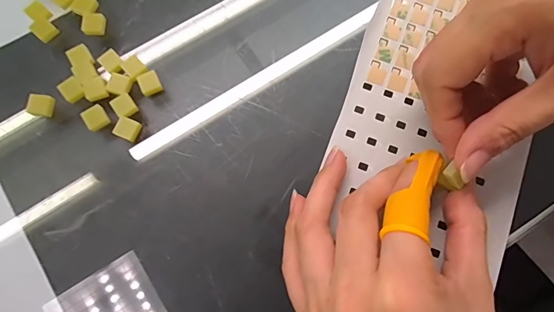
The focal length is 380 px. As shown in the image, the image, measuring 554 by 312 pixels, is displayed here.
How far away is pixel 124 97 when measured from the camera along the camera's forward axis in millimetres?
207

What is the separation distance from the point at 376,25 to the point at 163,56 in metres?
0.832

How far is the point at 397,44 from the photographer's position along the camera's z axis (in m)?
0.216

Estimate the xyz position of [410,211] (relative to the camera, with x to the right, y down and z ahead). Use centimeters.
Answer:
(5.4, 2.3, 15.2)

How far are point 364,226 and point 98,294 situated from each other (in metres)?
2.523

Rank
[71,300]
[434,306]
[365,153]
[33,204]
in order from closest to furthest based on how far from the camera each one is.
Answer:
[434,306]
[365,153]
[33,204]
[71,300]

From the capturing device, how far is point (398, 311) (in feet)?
0.425

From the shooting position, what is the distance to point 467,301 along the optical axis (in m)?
0.150

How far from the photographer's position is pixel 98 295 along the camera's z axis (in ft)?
7.500

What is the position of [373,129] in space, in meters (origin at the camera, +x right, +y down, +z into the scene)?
(0.052, -0.014, 0.204)

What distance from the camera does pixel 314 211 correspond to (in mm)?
171

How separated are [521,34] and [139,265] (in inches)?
97.31

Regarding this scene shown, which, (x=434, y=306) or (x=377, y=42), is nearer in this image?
(x=434, y=306)

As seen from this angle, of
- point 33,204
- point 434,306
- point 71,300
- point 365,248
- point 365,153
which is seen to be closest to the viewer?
point 434,306

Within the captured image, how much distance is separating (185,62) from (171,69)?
1.49 inches

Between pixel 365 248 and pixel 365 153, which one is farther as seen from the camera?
pixel 365 153

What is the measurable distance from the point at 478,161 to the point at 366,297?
0.246 feet

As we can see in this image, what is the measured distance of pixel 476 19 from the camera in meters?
0.145

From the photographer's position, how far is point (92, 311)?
2332 mm

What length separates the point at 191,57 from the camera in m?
0.980

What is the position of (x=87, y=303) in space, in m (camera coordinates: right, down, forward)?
(-1.117, 0.871, 2.283)

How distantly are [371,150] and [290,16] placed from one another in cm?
85.8

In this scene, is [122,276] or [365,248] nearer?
[365,248]
